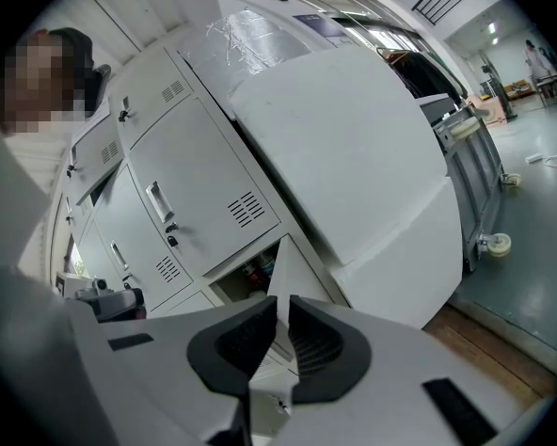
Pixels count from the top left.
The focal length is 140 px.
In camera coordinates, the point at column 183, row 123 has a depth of 11.8 inches.
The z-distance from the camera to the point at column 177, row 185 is 12.3 inches.
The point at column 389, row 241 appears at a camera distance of 11.7 inches.
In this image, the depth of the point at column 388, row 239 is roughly 11.9 inches.
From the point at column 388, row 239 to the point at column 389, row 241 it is 0.3 inches.
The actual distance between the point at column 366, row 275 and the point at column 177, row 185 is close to 20.5 inches.
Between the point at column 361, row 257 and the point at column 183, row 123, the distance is 22.8 inches.
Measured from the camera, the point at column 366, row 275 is 11.7 inches away.
